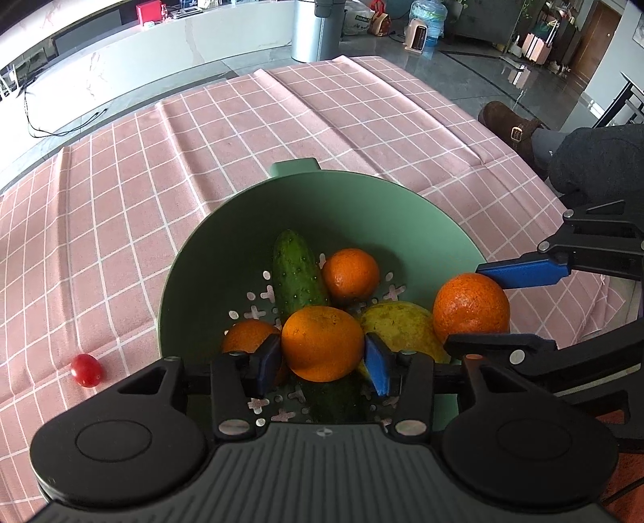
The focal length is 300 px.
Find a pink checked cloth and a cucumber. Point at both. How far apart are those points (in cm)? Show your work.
Pink checked cloth: at (160, 161), depth ≈ 28.9 cm
Cucumber: at (295, 271), depth ≈ 19.1 cm
Difference in the image plane ≈ 20.8 cm
Depth difference = 28.9 - 19.1 = 9.8 cm
Total distance = sqrt(difference in the image plane^2 + depth difference^2) = sqrt(20.8^2 + 9.8^2) = 23.0 cm
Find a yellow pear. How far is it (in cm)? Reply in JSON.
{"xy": [403, 326], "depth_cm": 16.4}
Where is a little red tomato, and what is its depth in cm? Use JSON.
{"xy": [86, 370], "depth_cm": 16.1}
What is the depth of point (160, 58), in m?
1.02
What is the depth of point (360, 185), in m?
0.19
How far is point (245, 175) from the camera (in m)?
0.29
